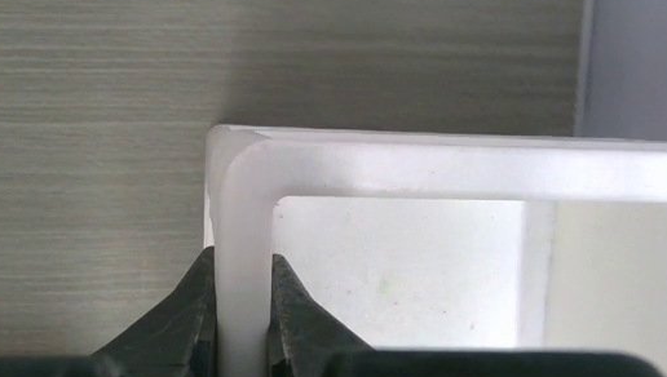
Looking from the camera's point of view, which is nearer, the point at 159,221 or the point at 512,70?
the point at 159,221

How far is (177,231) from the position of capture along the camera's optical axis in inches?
13.77

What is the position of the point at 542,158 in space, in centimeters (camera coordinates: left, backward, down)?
(-3.9, -11.1, -0.6)

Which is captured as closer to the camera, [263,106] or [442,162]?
[442,162]

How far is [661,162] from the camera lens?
11.9 cm

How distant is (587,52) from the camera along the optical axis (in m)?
0.40

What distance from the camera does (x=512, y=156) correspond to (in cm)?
10.9

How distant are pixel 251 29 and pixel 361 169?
10.52 inches

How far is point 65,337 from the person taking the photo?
34.1cm

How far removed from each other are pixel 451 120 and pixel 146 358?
33.2 cm

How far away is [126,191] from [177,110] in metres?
0.06

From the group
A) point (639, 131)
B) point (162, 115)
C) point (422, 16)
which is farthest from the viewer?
point (639, 131)

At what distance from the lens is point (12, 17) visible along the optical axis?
31.3cm

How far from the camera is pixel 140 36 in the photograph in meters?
0.33

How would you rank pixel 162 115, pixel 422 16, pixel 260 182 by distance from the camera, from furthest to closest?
1. pixel 422 16
2. pixel 162 115
3. pixel 260 182

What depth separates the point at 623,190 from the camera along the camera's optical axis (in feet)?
0.39

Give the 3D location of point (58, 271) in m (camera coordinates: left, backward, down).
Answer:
(0.175, -0.336, 0.053)

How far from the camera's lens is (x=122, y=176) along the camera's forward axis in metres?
0.34

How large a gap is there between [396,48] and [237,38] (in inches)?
4.02

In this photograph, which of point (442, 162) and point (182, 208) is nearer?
point (442, 162)

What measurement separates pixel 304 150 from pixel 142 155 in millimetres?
265

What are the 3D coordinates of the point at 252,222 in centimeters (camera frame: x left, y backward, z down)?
(1.5, -10.1, 0.6)

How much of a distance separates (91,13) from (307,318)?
0.30 meters
